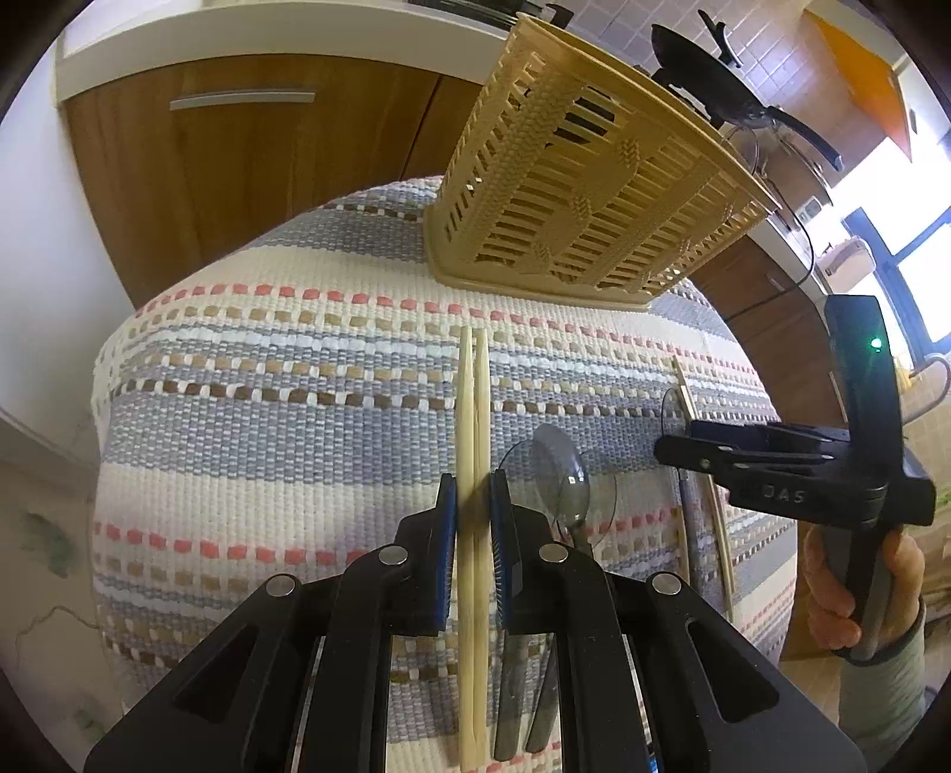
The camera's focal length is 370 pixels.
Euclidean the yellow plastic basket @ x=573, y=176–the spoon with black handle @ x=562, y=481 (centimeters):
14.6
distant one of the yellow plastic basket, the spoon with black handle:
spoon with black handle
